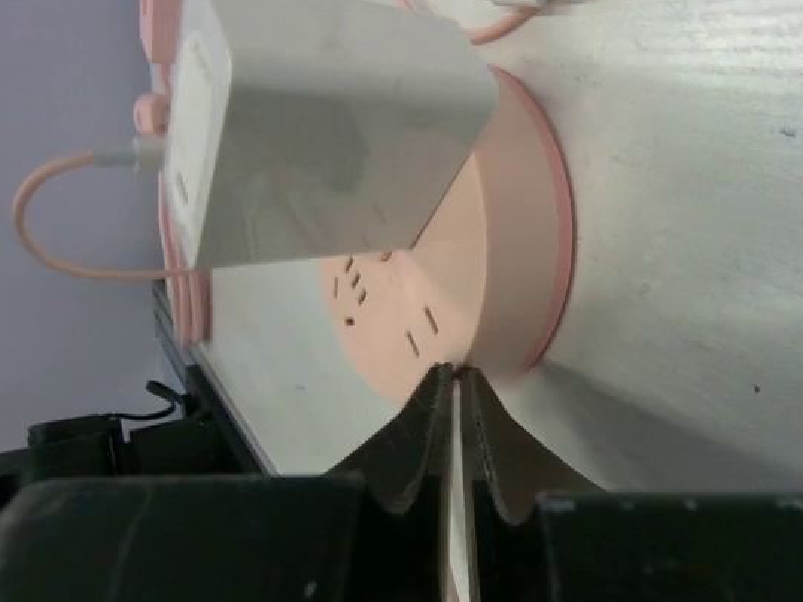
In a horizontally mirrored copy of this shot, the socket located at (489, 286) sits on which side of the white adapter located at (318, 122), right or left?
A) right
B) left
B) left
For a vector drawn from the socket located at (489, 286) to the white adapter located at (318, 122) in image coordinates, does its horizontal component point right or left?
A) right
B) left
B) left
